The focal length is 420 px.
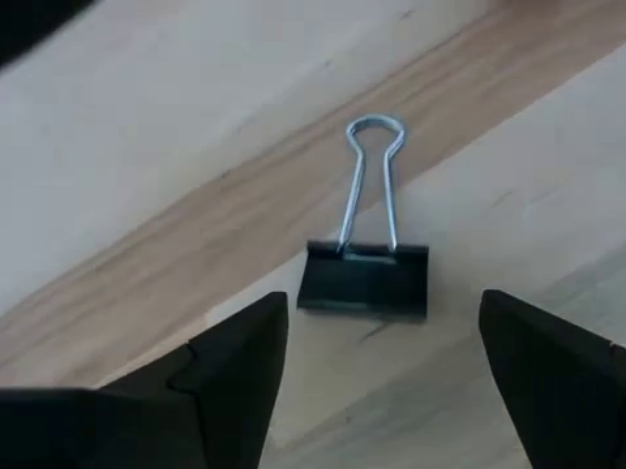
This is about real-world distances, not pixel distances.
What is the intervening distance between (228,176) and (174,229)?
0.023 meters

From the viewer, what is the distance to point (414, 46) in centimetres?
11.8

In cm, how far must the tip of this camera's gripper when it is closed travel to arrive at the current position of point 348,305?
1.1

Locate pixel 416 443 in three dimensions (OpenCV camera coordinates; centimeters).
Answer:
(2.8, 5.6, 11.1)

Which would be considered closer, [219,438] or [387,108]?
[219,438]

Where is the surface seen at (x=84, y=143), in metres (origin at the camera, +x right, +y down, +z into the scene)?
(-0.072, -0.029, 0.140)

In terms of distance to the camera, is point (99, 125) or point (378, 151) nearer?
point (378, 151)

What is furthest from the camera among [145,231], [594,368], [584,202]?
[145,231]

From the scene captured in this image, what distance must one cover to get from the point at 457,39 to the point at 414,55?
13 millimetres

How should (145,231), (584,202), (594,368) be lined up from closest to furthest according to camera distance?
(594,368)
(584,202)
(145,231)

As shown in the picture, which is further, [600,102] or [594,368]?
[600,102]

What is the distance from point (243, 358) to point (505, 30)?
0.358ft

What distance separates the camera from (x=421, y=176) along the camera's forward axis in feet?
0.378

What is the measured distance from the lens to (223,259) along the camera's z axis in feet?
0.415

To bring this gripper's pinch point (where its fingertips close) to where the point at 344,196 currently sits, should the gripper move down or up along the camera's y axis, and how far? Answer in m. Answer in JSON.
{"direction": "up", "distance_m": 0.031}

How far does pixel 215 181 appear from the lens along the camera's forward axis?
0.129m

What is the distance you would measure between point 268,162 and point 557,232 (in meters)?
0.083

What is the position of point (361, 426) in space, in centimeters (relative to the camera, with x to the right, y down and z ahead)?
(1.4, 5.3, 11.5)

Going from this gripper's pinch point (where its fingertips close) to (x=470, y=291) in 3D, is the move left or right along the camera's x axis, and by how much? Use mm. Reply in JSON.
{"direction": "right", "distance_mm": 23}

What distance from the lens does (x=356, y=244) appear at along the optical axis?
0.118m

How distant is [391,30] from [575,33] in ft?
0.164

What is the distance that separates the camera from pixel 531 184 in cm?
10.9

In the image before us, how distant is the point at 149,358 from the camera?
130 mm

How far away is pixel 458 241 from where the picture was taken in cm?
11.2

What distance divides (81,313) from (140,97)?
7.0 centimetres

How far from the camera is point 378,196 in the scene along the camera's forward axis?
4.63 inches

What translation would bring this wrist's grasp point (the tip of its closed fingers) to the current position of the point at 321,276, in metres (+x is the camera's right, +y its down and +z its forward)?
(-0.017, -0.009, 0.007)
